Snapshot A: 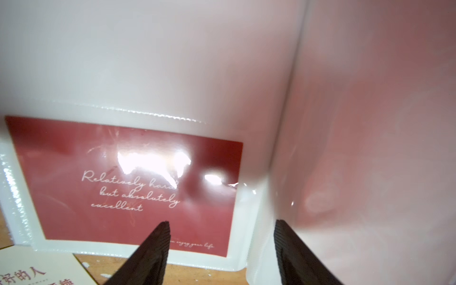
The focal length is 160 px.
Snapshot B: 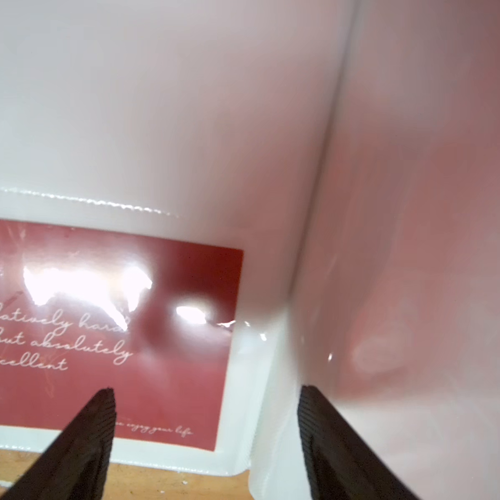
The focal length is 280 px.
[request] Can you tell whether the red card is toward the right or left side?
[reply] left
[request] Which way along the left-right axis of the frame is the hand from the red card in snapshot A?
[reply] right
